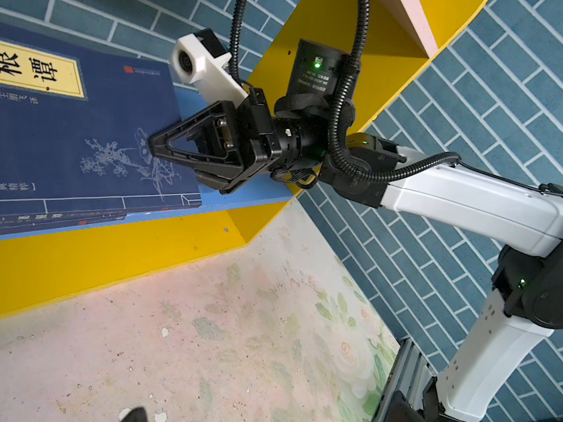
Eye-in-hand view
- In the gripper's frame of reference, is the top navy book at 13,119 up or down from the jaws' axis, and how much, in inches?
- Up: 2.3 inches.
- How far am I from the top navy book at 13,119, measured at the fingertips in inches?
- Approx. 9.5 inches.
